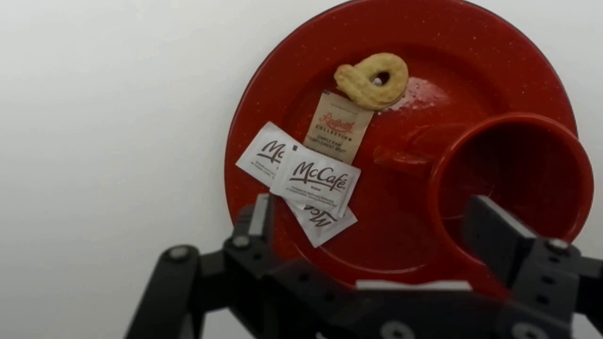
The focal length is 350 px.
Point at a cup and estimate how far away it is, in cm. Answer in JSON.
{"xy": [511, 158], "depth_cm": 26.3}
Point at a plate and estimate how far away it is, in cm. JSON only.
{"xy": [482, 73], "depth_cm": 26.0}
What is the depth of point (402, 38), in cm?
25.8
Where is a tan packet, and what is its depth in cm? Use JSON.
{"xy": [342, 119], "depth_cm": 27.6}
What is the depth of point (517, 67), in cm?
25.2
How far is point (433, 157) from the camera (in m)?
0.22
